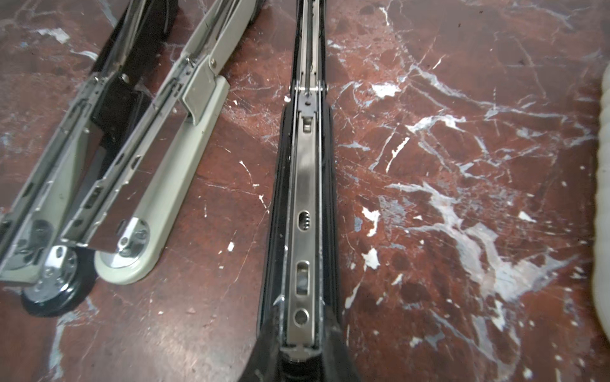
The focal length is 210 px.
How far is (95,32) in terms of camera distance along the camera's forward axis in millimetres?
226

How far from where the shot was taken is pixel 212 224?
0.137m

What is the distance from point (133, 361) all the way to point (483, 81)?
288mm

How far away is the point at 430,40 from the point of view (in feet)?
0.621

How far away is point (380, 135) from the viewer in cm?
15.5

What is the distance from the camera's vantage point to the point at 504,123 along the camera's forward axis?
0.499 feet

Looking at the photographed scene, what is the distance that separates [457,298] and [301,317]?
88 mm

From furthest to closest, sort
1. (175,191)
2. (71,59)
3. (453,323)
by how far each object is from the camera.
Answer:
1. (71,59)
2. (175,191)
3. (453,323)

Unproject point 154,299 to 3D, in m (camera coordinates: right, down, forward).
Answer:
(-0.081, 0.057, 0.122)

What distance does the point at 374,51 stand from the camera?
18.8cm

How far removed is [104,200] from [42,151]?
11.3cm

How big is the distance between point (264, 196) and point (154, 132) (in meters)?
0.076

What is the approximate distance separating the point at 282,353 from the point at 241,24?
22.7 centimetres

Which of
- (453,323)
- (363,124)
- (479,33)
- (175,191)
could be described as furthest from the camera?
(479,33)

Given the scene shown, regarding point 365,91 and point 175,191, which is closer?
point 175,191

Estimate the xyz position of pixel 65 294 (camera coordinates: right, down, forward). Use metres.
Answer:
(-0.128, 0.053, 0.119)

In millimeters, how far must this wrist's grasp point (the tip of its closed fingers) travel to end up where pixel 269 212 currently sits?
60

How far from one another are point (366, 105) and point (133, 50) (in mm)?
191

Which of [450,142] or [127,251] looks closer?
[127,251]

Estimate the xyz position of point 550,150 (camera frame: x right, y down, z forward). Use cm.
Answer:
(16.8, -2.6, 14.2)

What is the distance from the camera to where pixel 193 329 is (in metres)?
0.115

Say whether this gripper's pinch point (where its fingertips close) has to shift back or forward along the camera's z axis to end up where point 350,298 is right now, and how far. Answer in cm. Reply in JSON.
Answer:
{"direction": "forward", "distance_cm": 2.2}

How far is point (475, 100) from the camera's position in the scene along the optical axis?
0.161 meters

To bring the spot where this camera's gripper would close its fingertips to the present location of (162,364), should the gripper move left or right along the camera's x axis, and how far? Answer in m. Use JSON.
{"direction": "left", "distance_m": 0.068}

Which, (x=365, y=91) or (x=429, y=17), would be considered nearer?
(x=365, y=91)

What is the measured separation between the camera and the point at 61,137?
13.6 centimetres

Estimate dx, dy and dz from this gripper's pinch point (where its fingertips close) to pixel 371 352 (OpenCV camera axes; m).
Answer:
(0.038, 0.024, 0.012)
